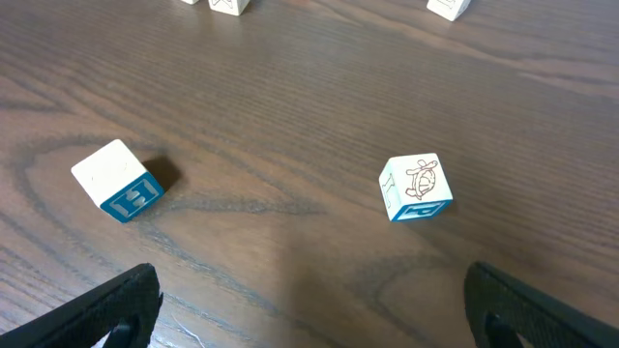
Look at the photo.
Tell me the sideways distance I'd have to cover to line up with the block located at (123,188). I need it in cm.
9.9 centimetres to the left.
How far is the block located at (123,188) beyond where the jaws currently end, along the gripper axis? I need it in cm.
7.6 centimetres.
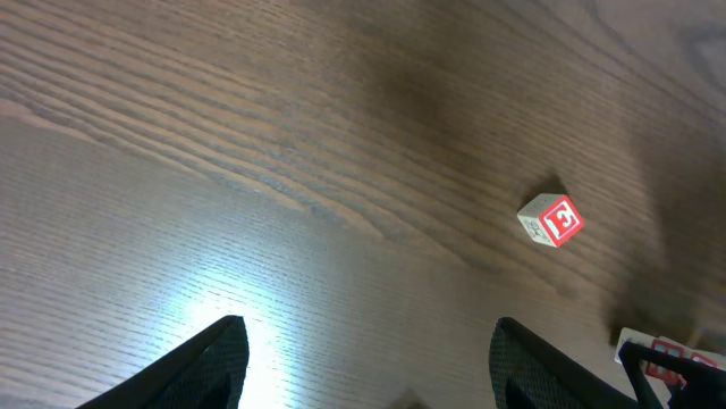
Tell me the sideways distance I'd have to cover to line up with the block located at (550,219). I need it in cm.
14.1 centimetres to the right.
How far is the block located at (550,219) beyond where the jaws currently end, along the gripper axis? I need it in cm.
17.5 centimetres.
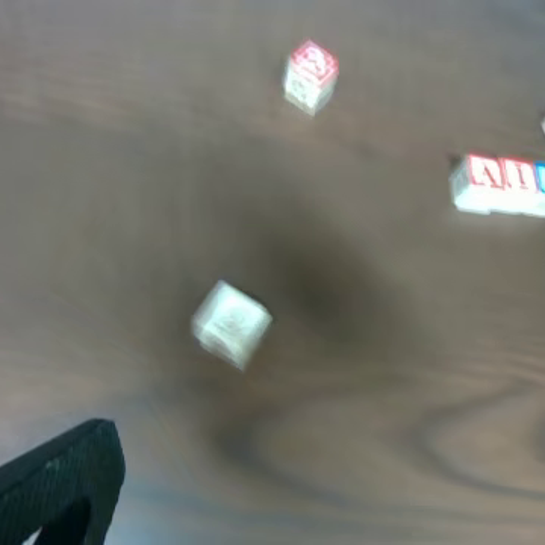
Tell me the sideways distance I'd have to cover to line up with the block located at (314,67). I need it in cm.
2.2 centimetres to the left.
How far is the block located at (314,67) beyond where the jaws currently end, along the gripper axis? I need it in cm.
33.2 centimetres.
